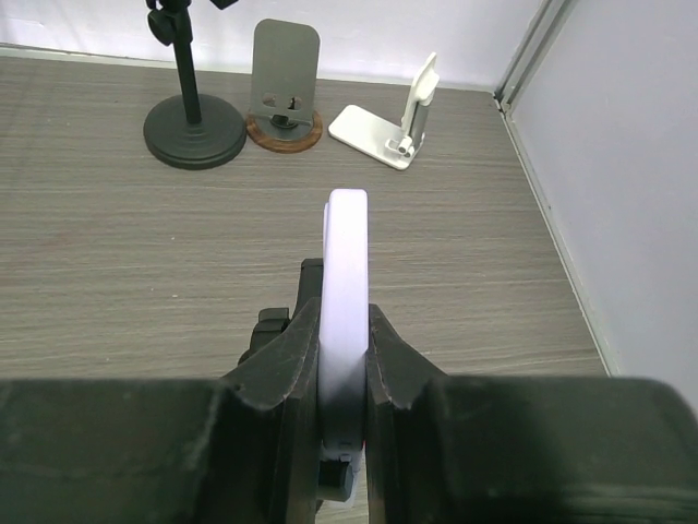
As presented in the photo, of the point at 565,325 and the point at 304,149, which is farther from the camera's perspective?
the point at 304,149

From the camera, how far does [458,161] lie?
21.38 inches

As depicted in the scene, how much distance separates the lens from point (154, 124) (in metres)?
0.471

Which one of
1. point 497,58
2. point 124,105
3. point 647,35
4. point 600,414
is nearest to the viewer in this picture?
point 600,414

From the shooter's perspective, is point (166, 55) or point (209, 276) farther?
point (166, 55)

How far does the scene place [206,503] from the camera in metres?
0.038

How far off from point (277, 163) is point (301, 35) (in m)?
0.136

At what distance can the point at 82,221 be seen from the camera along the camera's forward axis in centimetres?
41.2

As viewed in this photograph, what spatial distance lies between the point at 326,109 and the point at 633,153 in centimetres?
35.8

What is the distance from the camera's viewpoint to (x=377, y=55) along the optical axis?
1.994 ft

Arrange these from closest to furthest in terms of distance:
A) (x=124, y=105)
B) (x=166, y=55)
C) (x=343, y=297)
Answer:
1. (x=343, y=297)
2. (x=124, y=105)
3. (x=166, y=55)

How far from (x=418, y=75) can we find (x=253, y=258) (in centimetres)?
24.6

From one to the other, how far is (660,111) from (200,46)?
21.86 inches

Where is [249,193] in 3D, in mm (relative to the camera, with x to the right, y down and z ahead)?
(-110, -73, 462)

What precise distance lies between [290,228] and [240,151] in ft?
0.399

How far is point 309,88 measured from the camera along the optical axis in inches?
18.02

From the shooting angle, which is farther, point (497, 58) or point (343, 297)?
point (497, 58)

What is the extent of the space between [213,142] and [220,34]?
0.197 m

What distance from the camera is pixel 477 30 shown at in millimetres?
589

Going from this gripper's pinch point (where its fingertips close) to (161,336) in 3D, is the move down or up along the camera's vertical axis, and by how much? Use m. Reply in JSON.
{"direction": "down", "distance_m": 0.047}

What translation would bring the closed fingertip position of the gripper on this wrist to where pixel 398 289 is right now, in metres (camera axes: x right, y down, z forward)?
(0.051, 0.010, 0.279)

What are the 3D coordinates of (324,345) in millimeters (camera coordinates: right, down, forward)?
(-6, 20, 104)

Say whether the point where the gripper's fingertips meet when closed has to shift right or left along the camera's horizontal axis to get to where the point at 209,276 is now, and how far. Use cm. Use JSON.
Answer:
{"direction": "left", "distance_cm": 13.0}

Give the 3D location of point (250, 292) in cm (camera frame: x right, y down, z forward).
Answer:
(-9.4, 2.9, 40.1)

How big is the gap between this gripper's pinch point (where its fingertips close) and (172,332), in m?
0.271

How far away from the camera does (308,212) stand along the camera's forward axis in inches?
18.16

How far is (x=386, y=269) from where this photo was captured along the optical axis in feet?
1.444
